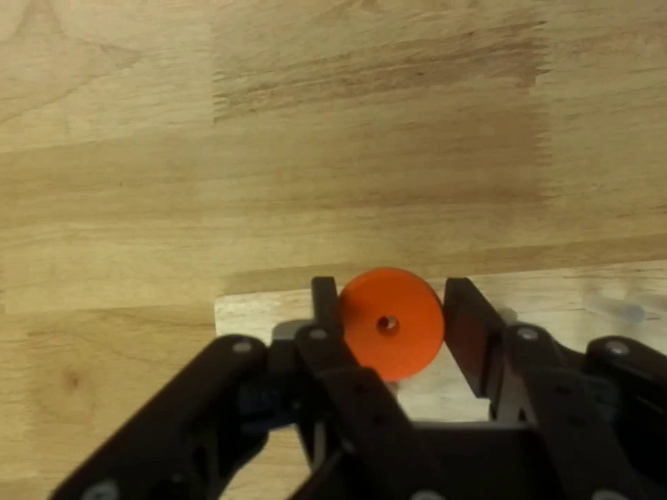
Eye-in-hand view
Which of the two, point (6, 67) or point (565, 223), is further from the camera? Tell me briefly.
It's point (6, 67).

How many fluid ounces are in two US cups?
There are 16 US fluid ounces in two US cups.

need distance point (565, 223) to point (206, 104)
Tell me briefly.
~6 inches

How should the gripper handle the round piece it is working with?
Grip it evenly on opposite sides, with just enough force to keep it from slipping.

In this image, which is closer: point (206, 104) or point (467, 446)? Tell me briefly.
Should be point (467, 446).

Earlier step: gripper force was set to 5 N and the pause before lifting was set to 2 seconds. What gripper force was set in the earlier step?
The gripper force was set to 5 N.

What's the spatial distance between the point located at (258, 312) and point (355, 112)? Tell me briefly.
Around 4 inches.

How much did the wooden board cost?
The photo can't tell me that.

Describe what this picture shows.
A black gripper holds a round orange piece with a hole in its middle above a pale wooden board on a wooden surface.

